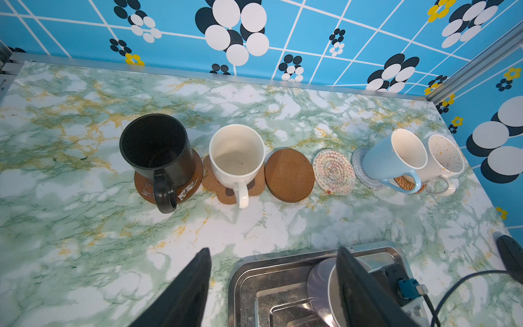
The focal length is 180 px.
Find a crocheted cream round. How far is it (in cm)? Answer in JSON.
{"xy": [334, 172], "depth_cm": 41.9}
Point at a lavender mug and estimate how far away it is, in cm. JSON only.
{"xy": [321, 282], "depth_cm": 27.3}
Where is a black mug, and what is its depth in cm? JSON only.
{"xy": [154, 147], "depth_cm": 30.8}
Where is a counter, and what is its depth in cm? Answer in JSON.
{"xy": [84, 226], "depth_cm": 27.7}
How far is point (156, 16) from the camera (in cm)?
36.6
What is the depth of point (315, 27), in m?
0.430
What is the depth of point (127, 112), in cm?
36.6
